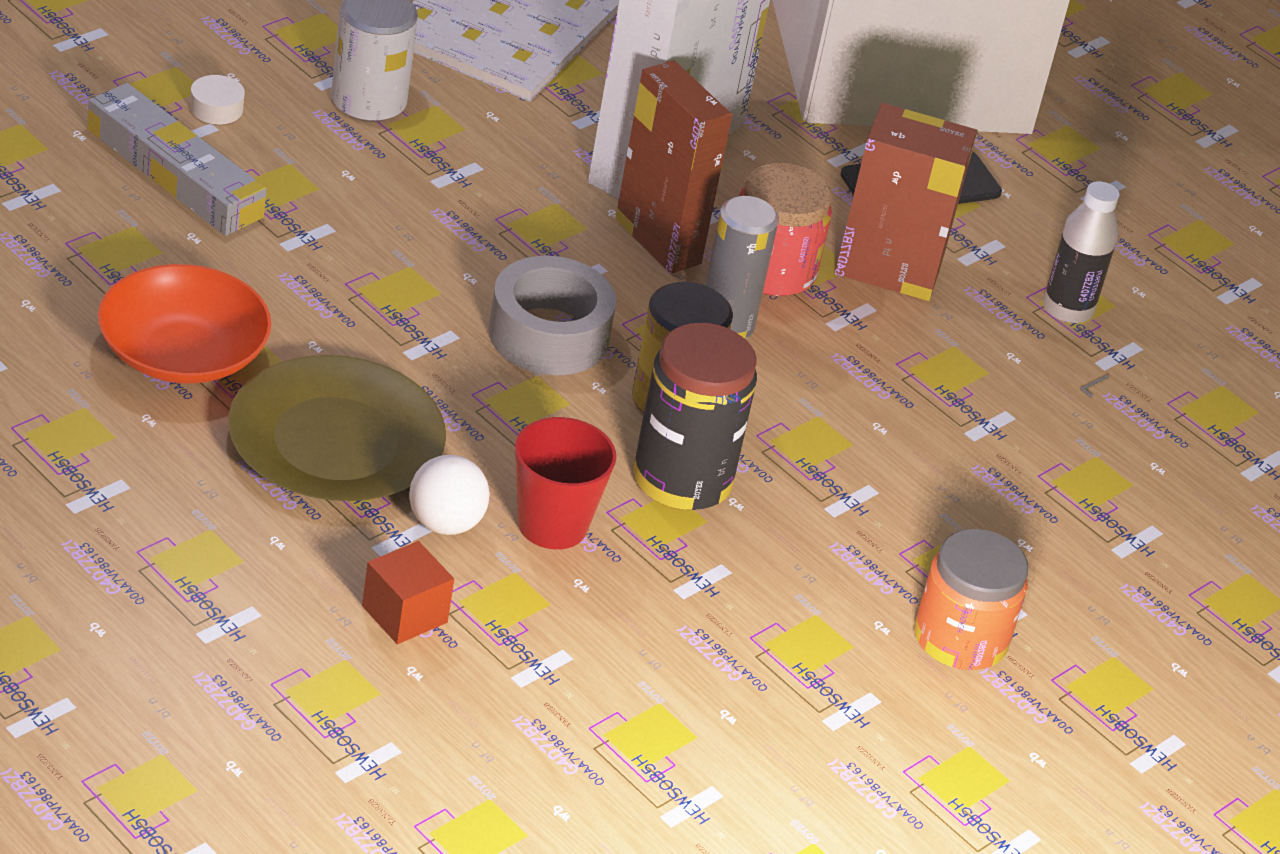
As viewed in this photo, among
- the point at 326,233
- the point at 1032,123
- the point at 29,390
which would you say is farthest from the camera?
the point at 1032,123

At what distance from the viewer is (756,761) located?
8.531 ft

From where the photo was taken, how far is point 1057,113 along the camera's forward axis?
131.47 inches

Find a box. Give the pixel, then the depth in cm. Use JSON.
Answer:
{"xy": [176, 159], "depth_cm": 300.9}

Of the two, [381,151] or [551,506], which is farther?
[381,151]

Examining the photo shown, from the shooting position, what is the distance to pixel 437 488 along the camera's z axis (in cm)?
269.8

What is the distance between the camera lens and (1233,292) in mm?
3157

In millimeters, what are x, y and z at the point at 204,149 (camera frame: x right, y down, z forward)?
(-403, -257, 3026)

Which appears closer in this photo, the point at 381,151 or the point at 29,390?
the point at 29,390

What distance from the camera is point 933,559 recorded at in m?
2.696

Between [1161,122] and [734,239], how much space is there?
65.2cm

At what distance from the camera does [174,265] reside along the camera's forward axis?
289.5 cm

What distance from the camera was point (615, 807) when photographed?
100.06 inches

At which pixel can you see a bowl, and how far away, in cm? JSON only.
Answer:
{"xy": [184, 322], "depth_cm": 288.9}

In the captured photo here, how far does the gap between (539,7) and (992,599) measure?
95.6 cm

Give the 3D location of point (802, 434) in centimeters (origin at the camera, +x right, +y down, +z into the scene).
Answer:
(14.4, 0.7, 290.6)

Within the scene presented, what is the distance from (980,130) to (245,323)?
83.1 centimetres

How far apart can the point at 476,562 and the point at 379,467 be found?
0.434 feet

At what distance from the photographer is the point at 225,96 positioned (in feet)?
10.226
